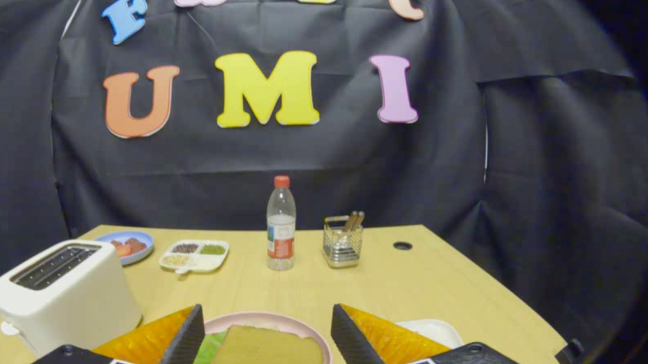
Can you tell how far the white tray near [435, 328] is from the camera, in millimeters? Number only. 331
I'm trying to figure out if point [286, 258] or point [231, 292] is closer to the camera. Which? point [231, 292]
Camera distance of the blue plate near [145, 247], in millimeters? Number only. 543
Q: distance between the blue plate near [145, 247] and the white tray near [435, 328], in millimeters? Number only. 690
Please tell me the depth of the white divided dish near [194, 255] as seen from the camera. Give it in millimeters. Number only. 555
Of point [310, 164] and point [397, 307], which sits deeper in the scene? point [310, 164]
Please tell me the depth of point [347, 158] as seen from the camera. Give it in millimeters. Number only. 947
